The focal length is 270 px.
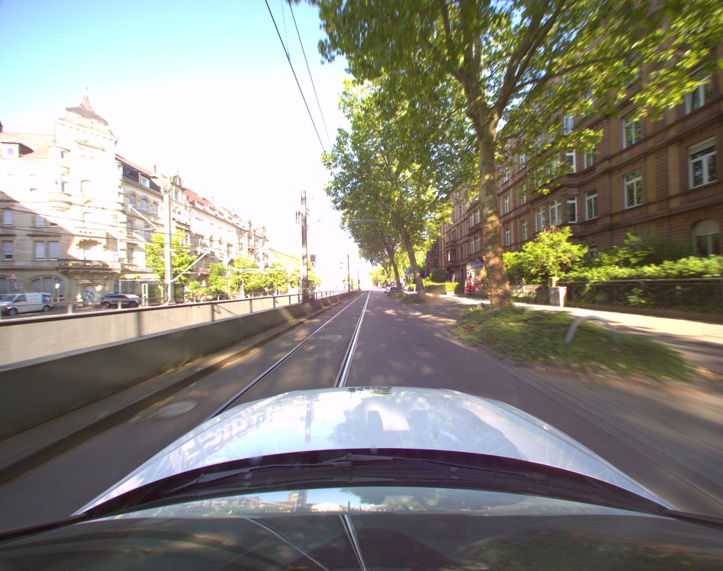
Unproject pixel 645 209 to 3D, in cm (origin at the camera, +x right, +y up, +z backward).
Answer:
(1624, 426, -1574)

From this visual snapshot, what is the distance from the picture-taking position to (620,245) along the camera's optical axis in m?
14.4

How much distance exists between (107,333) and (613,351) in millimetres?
17006

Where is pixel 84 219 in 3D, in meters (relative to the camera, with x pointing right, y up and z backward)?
(-31.49, 7.08, -30.16)

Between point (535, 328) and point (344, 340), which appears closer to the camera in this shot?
point (535, 328)

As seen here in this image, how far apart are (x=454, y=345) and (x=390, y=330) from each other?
2.66 meters

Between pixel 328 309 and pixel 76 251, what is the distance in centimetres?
3154

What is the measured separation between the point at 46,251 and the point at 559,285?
4693cm

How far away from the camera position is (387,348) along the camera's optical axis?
651cm

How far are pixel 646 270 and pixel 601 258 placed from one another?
156 inches

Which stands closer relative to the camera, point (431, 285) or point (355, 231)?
point (355, 231)

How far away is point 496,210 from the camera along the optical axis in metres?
8.83

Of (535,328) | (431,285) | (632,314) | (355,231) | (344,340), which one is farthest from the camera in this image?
(431,285)

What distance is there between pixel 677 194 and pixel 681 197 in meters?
0.26

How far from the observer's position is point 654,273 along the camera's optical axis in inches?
392

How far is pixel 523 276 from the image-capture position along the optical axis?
61.5ft

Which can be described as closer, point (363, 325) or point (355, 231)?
point (363, 325)

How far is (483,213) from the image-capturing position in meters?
8.93

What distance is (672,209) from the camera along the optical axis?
14.3 metres

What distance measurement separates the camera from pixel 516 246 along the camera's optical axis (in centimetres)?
2981

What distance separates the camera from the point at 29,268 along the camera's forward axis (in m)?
28.4

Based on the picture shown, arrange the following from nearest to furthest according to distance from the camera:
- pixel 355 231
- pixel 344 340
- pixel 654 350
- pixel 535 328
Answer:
pixel 654 350 → pixel 535 328 → pixel 344 340 → pixel 355 231

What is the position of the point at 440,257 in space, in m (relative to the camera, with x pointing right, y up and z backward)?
(16.98, 5.92, -61.88)
